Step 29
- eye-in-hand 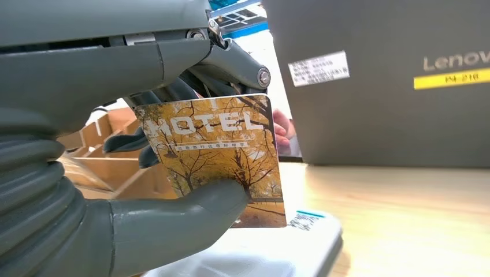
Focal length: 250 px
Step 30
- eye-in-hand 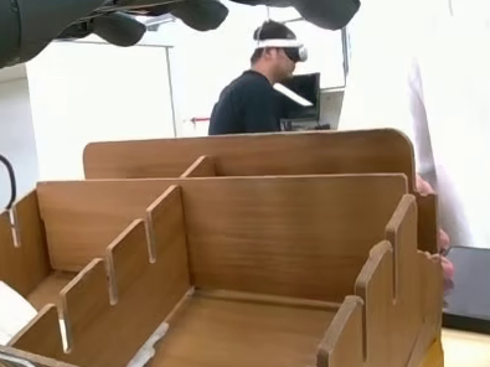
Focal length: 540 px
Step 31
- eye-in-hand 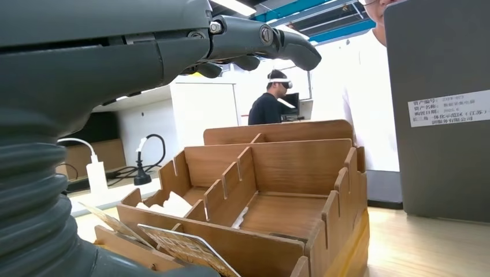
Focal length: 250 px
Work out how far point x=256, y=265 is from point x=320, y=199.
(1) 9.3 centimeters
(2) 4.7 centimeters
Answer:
1
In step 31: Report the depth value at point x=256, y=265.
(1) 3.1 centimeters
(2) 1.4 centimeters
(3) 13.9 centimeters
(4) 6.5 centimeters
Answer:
3
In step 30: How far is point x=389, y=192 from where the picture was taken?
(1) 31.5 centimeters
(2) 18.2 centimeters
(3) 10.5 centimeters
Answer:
2
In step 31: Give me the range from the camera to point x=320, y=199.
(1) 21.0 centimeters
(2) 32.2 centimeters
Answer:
1
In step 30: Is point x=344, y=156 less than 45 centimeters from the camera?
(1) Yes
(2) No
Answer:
1
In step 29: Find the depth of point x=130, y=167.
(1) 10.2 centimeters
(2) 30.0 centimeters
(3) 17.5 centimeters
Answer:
3
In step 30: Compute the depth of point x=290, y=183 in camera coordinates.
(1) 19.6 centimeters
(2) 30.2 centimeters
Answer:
1
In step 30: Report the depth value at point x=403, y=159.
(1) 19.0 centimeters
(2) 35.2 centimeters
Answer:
1
